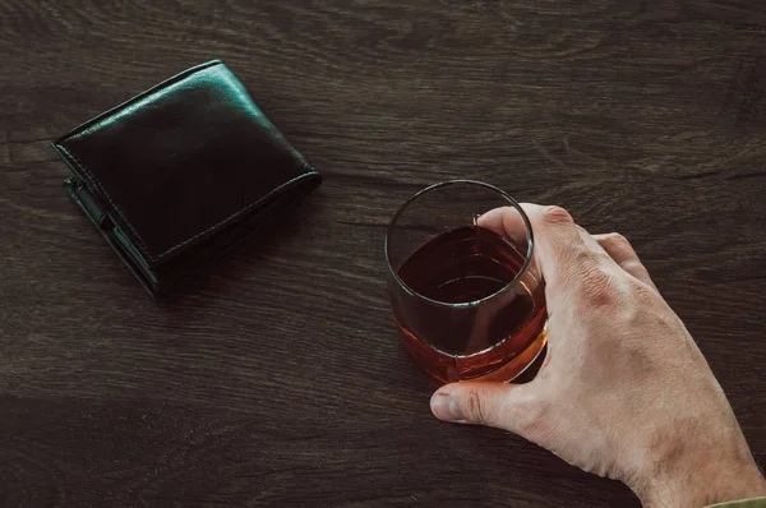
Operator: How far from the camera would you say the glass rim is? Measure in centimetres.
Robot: 75.6 cm
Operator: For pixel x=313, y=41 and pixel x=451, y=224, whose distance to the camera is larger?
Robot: pixel x=313, y=41
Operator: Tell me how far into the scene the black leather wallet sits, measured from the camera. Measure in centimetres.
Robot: 81.7 cm
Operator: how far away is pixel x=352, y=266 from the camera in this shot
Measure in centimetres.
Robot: 81.8 cm
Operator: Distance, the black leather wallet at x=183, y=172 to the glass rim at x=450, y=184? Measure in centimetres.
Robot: 16.4 cm
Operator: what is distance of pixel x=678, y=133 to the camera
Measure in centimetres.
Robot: 85.0 cm
